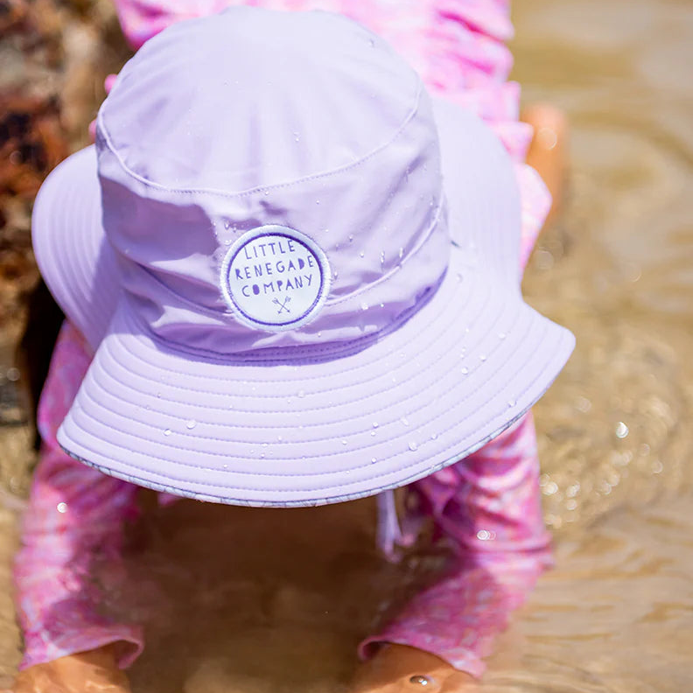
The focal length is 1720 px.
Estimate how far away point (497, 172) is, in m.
0.971
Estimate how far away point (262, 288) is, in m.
0.821
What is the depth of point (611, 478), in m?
1.161
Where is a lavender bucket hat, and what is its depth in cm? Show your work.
Position in the image: (287, 270)
Opposite edges: (112, 91), (466, 454)
Span in the image = √((466 − 112)² + (454 − 91)²) = 507 px
Real span ≈ 25.0 cm
Depth = focal length × real span ÷ span in the image = 1720 × 25.0 ÷ 507 = 84.8 cm
